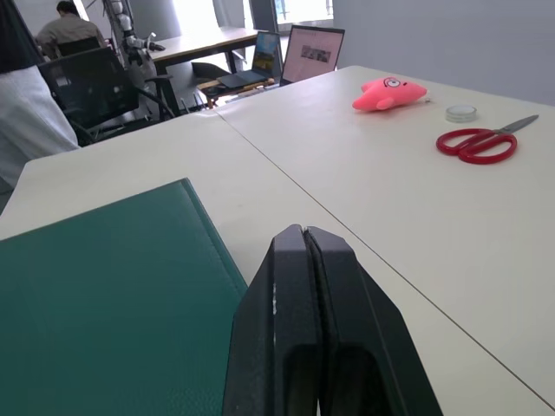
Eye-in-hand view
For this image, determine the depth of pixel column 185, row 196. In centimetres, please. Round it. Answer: roughly 28 cm
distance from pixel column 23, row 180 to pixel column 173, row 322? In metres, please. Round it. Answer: roughly 0.61 m
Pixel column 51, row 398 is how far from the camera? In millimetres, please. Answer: roughly 151 mm
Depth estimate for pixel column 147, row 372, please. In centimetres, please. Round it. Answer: roughly 15 cm
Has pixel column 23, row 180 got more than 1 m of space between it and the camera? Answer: no
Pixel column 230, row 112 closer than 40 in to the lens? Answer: yes
